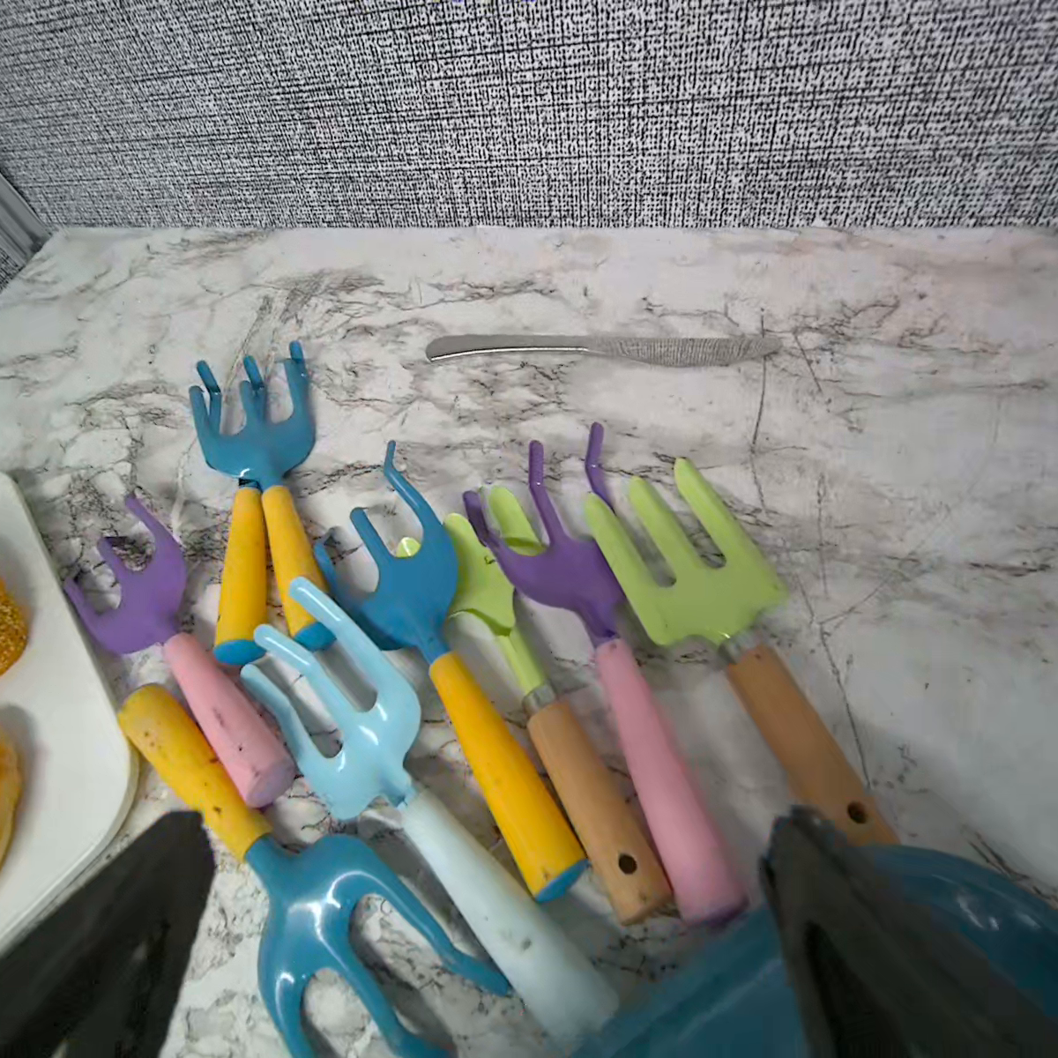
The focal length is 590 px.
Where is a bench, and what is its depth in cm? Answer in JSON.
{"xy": [1036, 551], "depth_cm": 26.7}
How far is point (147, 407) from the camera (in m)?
0.471
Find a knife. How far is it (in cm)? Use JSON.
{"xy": [596, 348], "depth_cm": 38.9}
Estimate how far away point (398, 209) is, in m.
0.514
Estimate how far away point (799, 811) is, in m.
0.087
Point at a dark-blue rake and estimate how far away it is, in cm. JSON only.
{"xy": [316, 885], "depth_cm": 25.5}
